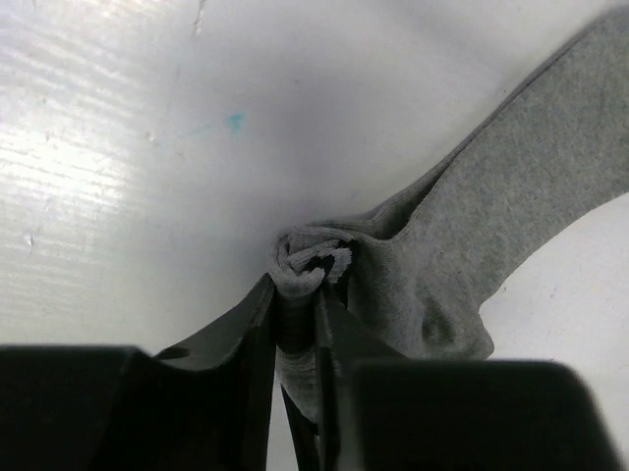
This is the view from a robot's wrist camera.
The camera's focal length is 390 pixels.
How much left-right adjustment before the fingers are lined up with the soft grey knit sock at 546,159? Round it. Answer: Looks like 11 centimeters right.
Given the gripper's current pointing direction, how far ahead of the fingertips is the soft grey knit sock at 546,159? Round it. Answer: The soft grey knit sock at 546,159: 6 centimeters.
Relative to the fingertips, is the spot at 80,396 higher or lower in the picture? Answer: In the picture, the spot at 80,396 appears lower than the fingertips.
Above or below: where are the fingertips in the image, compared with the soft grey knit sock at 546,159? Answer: The fingertips appear below the soft grey knit sock at 546,159 in the image.
